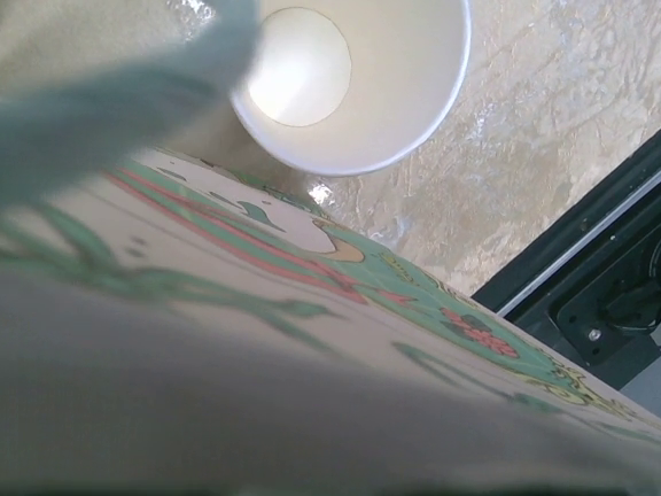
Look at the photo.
Prompt: The lidless white cup sideways from the fingers: how far?
Response: I'd say 39mm to the right.

Prompt: How far away along the pointing direction is the lidless white cup from the gripper fingertips?
Response: About 166mm along the axis.

